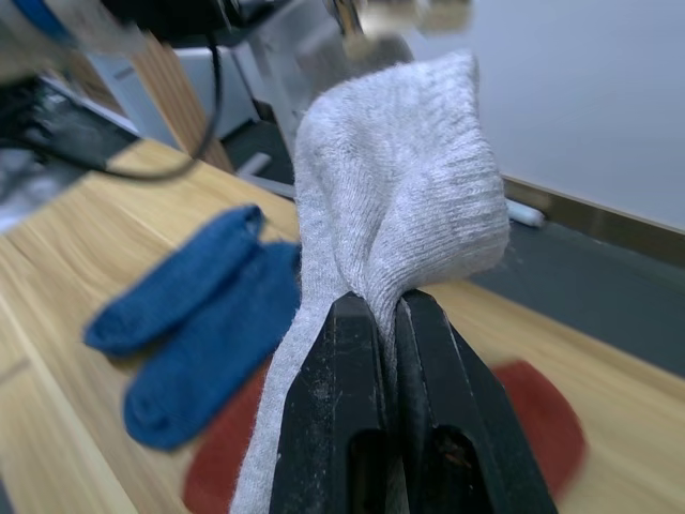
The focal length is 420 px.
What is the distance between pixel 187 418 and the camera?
25.2 cm

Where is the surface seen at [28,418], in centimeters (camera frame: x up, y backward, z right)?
(-11.1, -28.1, -21.3)

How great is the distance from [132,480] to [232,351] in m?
0.09

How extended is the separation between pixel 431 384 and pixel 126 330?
30.3 cm

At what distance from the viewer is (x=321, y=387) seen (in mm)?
64

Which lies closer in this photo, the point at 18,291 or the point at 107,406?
the point at 107,406

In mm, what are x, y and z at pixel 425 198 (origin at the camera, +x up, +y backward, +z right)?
(12, -93, 18)

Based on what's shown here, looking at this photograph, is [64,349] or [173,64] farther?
[173,64]

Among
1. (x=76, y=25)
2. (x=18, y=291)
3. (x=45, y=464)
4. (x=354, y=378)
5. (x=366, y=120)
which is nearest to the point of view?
(x=354, y=378)

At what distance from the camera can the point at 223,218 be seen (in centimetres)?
37.0

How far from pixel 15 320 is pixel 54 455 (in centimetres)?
15.5

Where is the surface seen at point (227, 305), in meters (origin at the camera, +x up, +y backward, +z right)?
(-0.037, -0.302, -0.083)

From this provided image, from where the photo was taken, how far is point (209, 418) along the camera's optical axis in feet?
0.83

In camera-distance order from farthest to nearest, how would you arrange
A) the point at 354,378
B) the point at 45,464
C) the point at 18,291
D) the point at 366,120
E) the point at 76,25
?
the point at 18,291 > the point at 45,464 > the point at 76,25 > the point at 366,120 > the point at 354,378

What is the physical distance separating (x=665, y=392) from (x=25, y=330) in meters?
0.45

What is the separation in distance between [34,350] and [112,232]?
0.13 metres

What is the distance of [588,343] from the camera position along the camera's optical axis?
0.24 m

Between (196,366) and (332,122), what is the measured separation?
20.8 centimetres

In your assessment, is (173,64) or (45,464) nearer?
(45,464)

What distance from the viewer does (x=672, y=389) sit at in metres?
0.21

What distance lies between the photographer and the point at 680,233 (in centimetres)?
87.9

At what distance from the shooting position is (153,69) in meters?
0.44

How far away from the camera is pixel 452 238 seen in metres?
0.09
